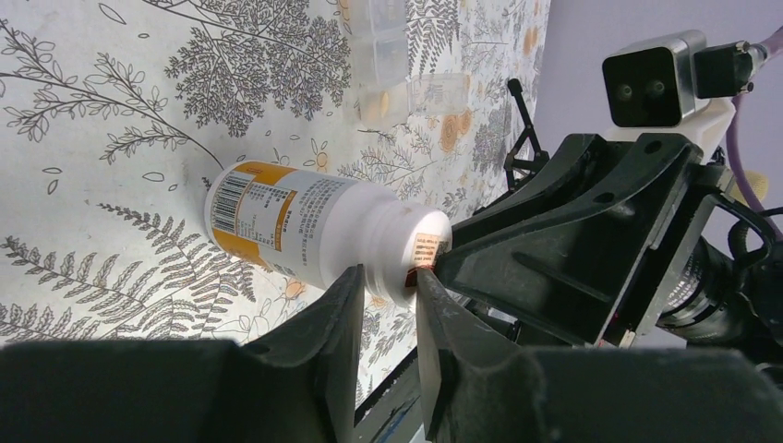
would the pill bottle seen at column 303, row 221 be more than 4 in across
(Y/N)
N.

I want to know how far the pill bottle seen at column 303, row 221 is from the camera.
It's 0.152 m away.

